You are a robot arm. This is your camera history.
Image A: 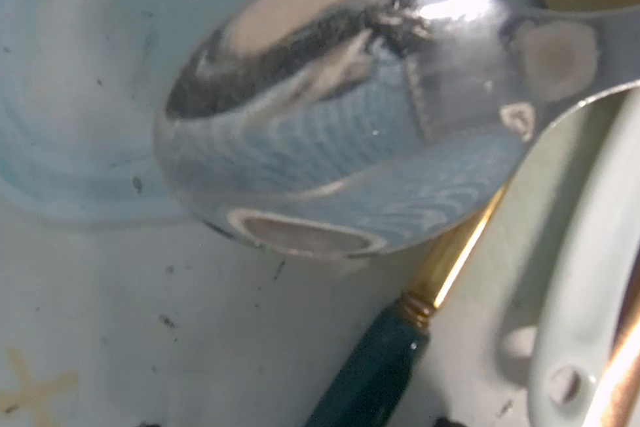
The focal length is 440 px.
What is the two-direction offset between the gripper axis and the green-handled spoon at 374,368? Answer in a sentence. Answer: I'd say 1.6 cm right and 1.3 cm up.
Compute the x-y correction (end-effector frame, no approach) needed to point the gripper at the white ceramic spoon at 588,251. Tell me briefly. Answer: Just 5.3 cm right and 3.9 cm up.
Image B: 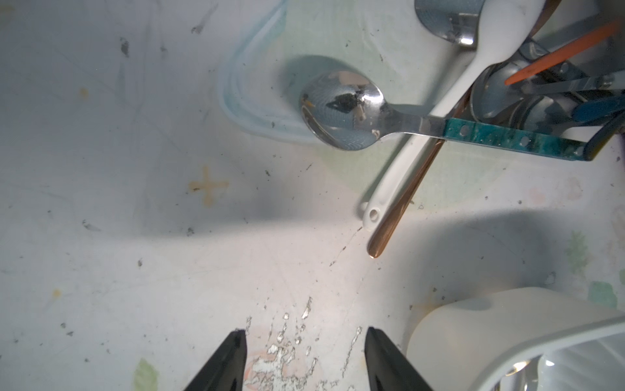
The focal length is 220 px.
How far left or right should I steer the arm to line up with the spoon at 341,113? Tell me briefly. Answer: 2.1 cm right.
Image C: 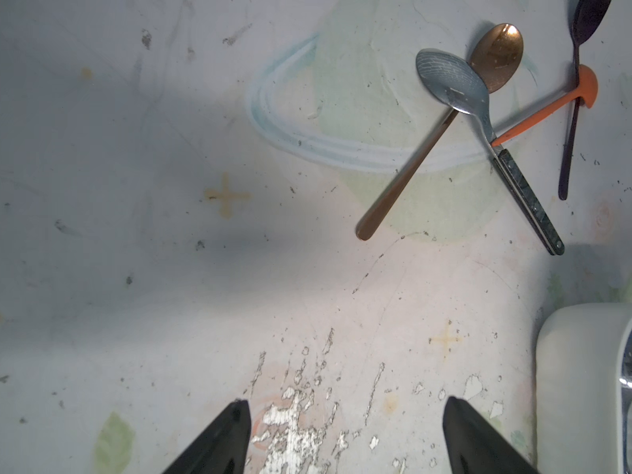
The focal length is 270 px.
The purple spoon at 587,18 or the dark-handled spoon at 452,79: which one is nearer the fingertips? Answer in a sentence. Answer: Closest is the dark-handled spoon.
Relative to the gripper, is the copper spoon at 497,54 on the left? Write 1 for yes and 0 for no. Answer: 0
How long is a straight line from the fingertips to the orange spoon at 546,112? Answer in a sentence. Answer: The gap is 27.8 cm.
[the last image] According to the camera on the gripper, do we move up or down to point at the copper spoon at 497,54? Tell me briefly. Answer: Up.
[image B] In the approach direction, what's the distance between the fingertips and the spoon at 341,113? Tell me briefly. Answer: 7.7 cm along the approach axis.
